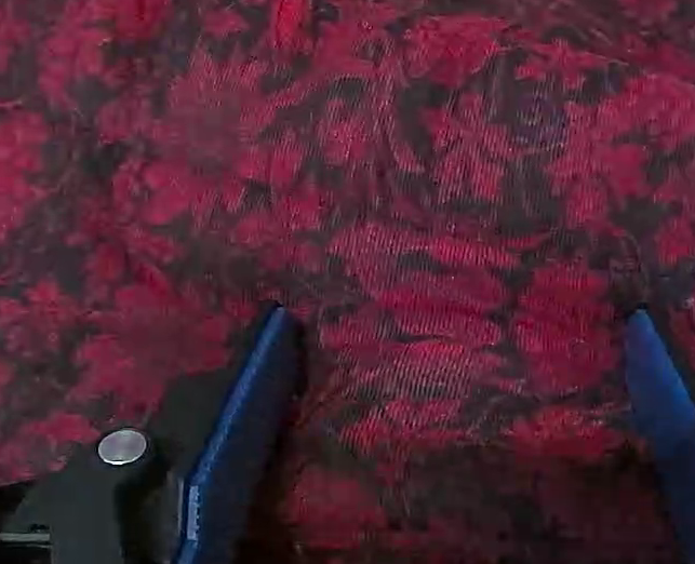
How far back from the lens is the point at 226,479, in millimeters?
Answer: 83 mm
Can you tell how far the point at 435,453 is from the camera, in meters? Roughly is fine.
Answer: 0.10 m
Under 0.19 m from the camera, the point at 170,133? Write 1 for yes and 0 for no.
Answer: 1
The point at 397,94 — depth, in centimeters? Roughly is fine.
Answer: 13 cm
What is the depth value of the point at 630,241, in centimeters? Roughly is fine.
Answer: 11 cm
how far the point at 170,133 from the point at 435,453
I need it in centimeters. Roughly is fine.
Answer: 9 cm
